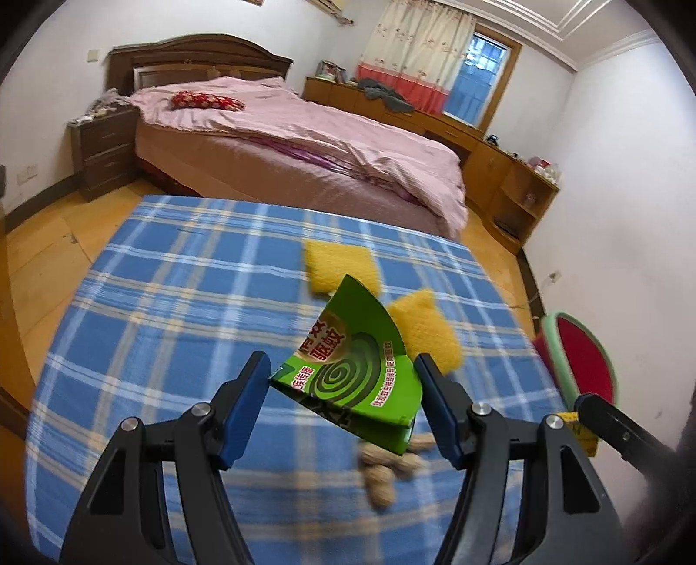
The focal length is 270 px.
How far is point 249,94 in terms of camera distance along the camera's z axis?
1563 mm

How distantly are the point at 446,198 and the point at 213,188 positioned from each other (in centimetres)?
96.3

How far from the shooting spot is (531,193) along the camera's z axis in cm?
204.7

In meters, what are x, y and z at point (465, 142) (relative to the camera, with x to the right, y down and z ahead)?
(1.365, -1.630, 2.478)

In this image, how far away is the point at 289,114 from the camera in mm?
1317

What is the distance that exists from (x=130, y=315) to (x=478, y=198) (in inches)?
123.24

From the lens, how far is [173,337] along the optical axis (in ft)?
0.596

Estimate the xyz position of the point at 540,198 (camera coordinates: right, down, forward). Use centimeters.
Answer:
(187.7, -84.6, 195.0)

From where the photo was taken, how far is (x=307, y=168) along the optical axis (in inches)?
34.27

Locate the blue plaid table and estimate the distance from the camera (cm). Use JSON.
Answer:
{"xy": [174, 304], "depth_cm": 20.4}

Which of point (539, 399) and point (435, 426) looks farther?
point (539, 399)

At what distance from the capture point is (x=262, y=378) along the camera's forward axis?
0.342 feet

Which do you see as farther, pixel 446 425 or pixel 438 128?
pixel 438 128

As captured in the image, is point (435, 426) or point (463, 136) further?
point (463, 136)

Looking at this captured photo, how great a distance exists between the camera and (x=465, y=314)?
0.315 metres

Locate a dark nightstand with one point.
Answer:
[105, 152]

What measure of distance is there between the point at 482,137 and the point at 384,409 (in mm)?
3586

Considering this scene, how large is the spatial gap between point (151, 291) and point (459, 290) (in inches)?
14.66

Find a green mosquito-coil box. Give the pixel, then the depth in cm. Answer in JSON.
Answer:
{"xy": [361, 370], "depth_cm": 10.9}

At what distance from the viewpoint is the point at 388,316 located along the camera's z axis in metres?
0.117
